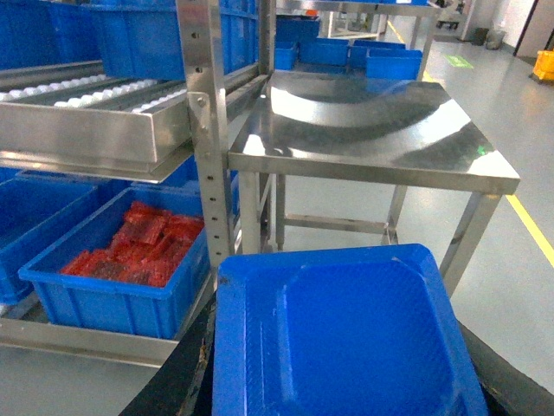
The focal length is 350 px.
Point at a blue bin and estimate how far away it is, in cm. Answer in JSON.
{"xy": [331, 333], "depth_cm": 6.5}
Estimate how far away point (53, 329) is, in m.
0.824
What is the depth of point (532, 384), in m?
0.066
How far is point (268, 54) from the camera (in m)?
1.120
